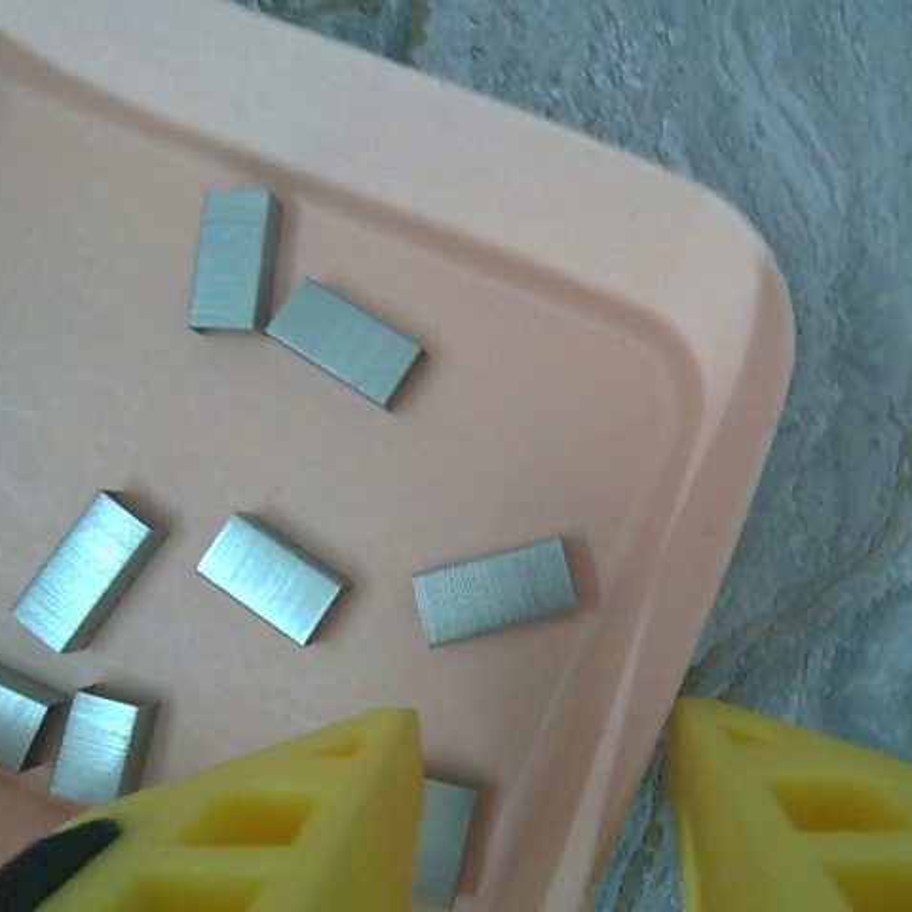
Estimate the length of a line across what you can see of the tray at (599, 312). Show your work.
Actual span ≈ 12.6 cm
Edges: (161, 702), (410, 71)
Span in the image = √((410 − 161)² + (702 − 71)²) = 678 px
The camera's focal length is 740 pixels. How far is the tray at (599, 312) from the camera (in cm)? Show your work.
Depth = focal length × actual span ÷ span in the image = 740 × 12.6 ÷ 678 = 13.8 cm
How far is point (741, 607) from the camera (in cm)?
12.8
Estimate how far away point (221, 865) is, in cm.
5.9
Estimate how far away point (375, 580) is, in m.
0.131
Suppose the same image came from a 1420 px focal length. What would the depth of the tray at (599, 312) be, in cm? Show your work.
Depth = focal length × actual span ÷ span in the image = 1420 × 12.6 ÷ 678 = 26.4 cm
